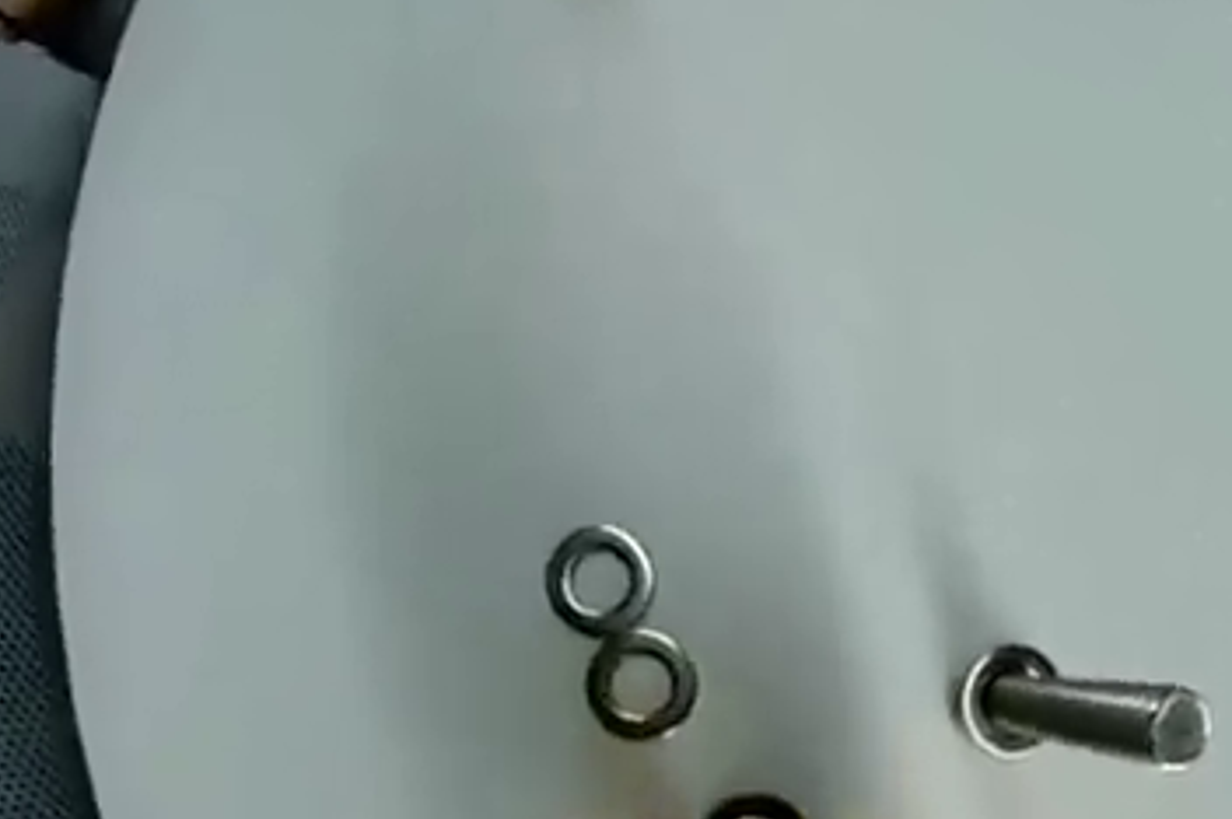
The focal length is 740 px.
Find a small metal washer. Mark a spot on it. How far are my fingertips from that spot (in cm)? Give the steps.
Where the fingertips would meet: pixel (785, 818), depth ≈ 12.8 cm
Small metal washer: pixel (628, 645), depth ≈ 12.9 cm
Ahead = object depth − fingertip depth = 12.9 − 12.8 = 0.1 cm
Right of the fingertips ≈ -2.8 cm
Down from the fingertips ≈ -3.3 cm
Straight-line distance = √(ahead² + right² + down²) = √(0.1² + (-2.8)² + (-3.3)²) = 4.3 cm
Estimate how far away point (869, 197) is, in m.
0.143
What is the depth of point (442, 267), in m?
0.142
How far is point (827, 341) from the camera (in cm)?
13.8
